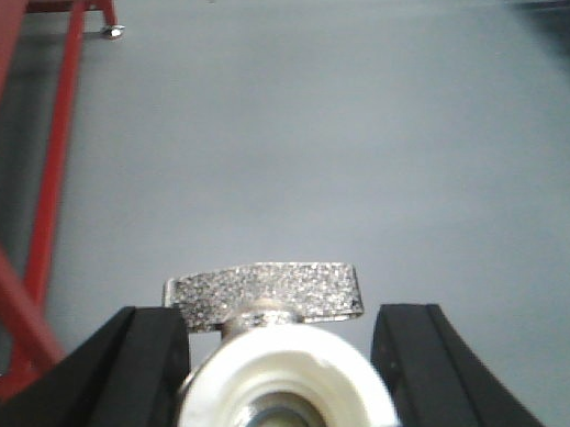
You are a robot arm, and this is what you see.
Q1. How far apart, point to point, are the valve near [282, 406] and the spot at [147, 156]? I need it in m. Round it. Format: JSON
A1. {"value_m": 1.6}

Q2. What distance is the spot at [147, 156] from the camera at? I need it in m. Round it. Format: JSON
A2. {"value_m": 1.6}

Q3. Measure the straight-line distance from the spot at [108, 257] to the spot at [397, 107]. I need it in m. Round it. Format: JSON
A3. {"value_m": 1.0}

Q4. The spot at [552, 96] to the spot at [387, 9], how far? I need it in m. Round it. Format: JSON
A4. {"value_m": 0.7}

Q5. What depth does the camera see the spot at [552, 96] at? I need it in m. Round it. Format: JSON
A5. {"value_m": 1.8}

Q6. Which would the camera see as farther away: the spot at [387, 9] or the valve near [282, 406]? Format: JSON
A6. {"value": "spot at [387, 9]"}

Q7. Find the real distance, not the image one, between the spot at [330, 9] and the spot at [107, 68]. I need it in m. Round it. Format: JSON
A7. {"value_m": 0.9}

